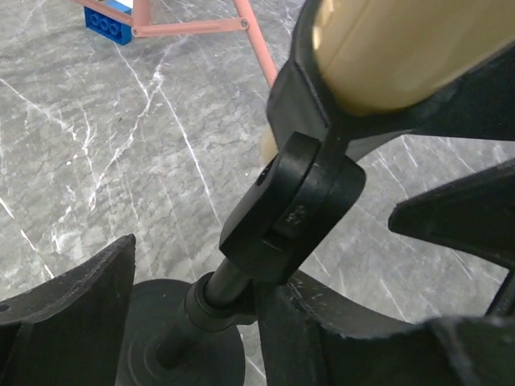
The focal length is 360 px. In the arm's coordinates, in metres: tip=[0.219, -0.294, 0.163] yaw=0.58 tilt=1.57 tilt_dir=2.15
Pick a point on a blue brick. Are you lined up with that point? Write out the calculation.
Blue brick: pixel (107, 27)
Where the gripper would land if it went straight down: (166, 335)
Gap right in the picture ≈ -0.112 m
Gap up in the picture ≈ 0.401 m
Picture right, in the arm's axes = (cos(yaw), sin(yaw)) = (cos(0.58), sin(0.58)) = (0.836, 0.548)
Picture up, in the arm's axes = (-sin(yaw), cos(yaw)) = (-0.548, 0.836)
Move = gap right × picture right + gap up × picture up = -0.112 × (0.836, 0.548) + 0.401 × (-0.548, 0.836) = (-0.313, 0.274) m
Goal = tip + move = (0.219, -0.294) + (-0.313, 0.274) = (-0.094, -0.020) m
Distance to move = √((-0.313)² + 0.274²) = 0.416 m
Lined up (within 0.02 m)? 0.416 ≥ 0.02, so no
